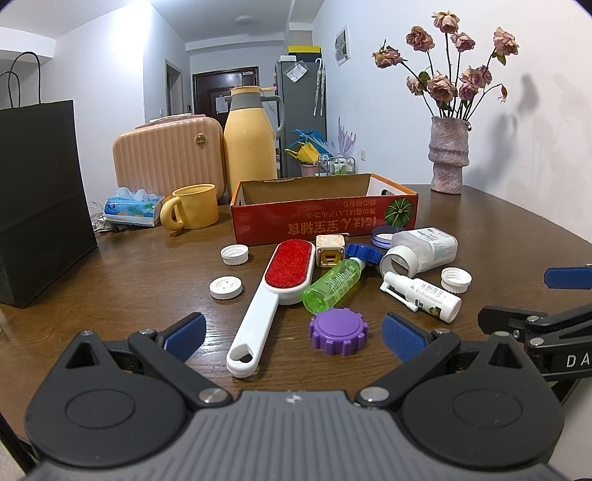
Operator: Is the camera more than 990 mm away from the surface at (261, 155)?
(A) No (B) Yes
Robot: (A)
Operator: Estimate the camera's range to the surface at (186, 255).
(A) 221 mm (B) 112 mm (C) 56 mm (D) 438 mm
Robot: (D)
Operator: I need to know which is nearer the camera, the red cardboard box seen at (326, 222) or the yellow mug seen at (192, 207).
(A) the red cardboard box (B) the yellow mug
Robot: (A)
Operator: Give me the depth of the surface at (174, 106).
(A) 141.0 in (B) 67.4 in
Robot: (A)
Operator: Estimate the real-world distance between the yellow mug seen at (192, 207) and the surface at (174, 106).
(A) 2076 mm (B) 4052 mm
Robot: (B)
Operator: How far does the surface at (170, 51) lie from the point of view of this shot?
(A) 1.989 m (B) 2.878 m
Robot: (B)
